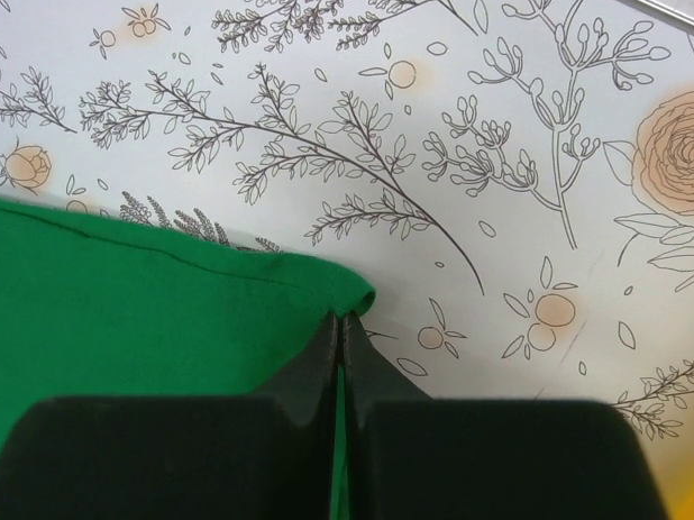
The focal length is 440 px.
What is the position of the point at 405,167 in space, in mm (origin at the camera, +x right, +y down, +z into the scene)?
(20, -31, 149)

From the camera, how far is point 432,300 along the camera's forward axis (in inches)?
5.96

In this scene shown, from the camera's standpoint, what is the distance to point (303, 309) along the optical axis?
15.6 cm

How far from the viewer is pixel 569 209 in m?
0.14

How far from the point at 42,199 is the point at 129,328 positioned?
0.199 feet

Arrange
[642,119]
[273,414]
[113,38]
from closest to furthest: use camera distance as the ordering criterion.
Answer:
[273,414] < [642,119] < [113,38]

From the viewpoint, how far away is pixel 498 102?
5.67 inches

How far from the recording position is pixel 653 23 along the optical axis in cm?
13.7

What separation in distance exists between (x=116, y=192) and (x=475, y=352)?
14.2 centimetres

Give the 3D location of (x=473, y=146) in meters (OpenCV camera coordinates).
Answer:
(0.042, -0.038, 0.146)

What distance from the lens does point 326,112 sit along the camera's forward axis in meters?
0.15

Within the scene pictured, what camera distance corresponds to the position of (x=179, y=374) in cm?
16.6

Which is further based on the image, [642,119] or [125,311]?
[125,311]

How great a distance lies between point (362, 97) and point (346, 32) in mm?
22

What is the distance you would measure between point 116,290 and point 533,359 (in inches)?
5.99

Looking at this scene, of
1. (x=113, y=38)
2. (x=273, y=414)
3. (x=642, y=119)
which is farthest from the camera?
(x=113, y=38)

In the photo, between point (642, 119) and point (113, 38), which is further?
point (113, 38)

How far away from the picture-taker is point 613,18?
0.14 metres

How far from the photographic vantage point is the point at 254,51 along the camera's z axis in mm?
153

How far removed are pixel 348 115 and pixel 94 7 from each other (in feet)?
0.34

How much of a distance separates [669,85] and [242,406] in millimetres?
164

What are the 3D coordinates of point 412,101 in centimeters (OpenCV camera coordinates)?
(2.2, -5.3, 14.8)
